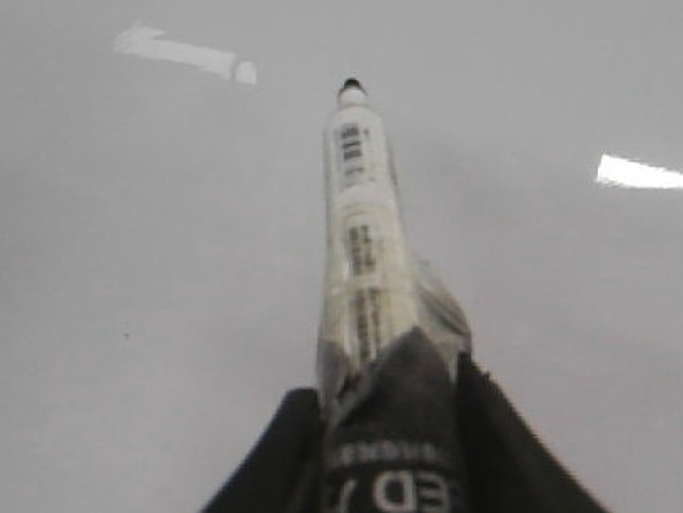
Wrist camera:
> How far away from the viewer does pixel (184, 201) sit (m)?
0.333 m from the camera.
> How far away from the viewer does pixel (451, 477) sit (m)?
0.089 m from the camera.
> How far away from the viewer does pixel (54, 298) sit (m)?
0.356 m from the camera.
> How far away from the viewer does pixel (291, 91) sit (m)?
0.315 m from the camera.
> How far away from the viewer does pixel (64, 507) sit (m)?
0.359 m from the camera.
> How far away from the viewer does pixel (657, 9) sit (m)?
0.270 m from the camera.
